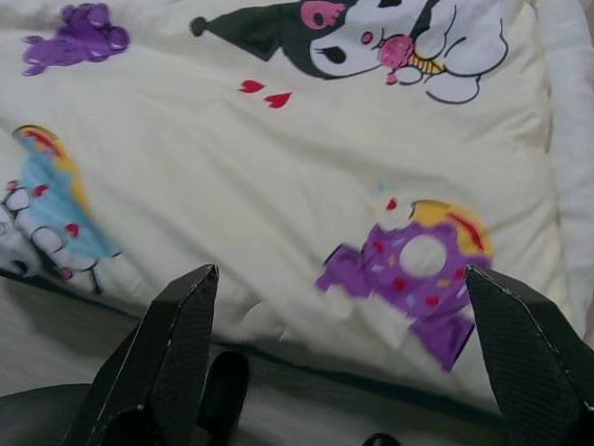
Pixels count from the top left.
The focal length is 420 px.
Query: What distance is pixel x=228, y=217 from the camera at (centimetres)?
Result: About 30.8 centimetres from the camera.
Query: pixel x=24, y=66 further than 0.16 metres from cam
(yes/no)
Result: yes
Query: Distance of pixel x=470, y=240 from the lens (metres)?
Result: 0.263 metres.
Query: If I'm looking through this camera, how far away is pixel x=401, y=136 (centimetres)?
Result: Approximately 30.4 centimetres.
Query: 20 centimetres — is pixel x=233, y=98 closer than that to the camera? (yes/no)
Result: no
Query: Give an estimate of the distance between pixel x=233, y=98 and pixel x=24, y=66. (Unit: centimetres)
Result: Roughly 21.1 centimetres.
